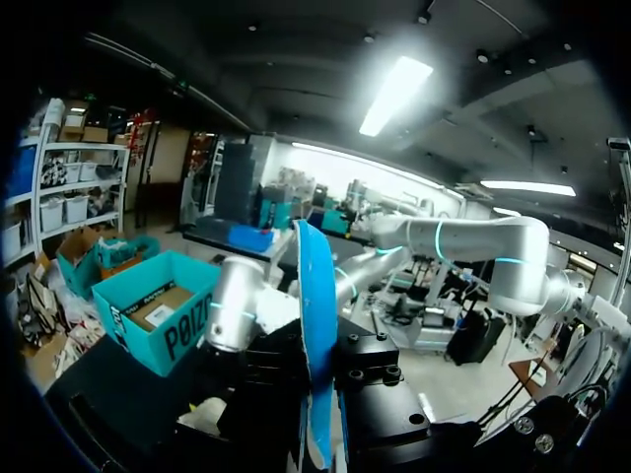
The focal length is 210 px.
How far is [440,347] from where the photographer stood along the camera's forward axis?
66.23 inches

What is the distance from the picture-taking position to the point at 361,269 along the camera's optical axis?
1.685 ft

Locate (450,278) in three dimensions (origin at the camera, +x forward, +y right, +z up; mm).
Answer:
(2090, 1504, -418)

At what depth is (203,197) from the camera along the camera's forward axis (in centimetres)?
346.5

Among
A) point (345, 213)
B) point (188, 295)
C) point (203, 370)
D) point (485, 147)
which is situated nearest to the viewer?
point (203, 370)

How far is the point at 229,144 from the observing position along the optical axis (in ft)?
5.050

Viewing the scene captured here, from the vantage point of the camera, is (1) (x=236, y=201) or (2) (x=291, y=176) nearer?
(1) (x=236, y=201)

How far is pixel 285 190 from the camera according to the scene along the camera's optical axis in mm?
1888

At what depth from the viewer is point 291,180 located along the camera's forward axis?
479.3cm

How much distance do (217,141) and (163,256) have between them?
12.058 ft

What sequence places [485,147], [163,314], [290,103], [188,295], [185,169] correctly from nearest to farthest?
[163,314] → [188,295] → [485,147] → [185,169] → [290,103]

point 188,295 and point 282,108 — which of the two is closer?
point 188,295

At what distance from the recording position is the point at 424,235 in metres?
0.461

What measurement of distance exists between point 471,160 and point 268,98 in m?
4.365

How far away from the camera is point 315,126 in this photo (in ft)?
15.268

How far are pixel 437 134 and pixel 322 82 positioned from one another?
2095mm

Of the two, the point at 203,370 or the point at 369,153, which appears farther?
the point at 369,153

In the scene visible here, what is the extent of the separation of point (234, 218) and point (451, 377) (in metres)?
2.499

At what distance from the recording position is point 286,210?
6.837 feet

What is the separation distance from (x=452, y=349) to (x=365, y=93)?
3.623 metres

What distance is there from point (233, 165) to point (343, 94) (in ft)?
8.041

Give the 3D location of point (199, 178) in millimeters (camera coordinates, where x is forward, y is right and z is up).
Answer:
(3397, -2361, 1237)

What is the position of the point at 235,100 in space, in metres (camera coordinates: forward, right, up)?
(3.072, -1.673, 2.760)
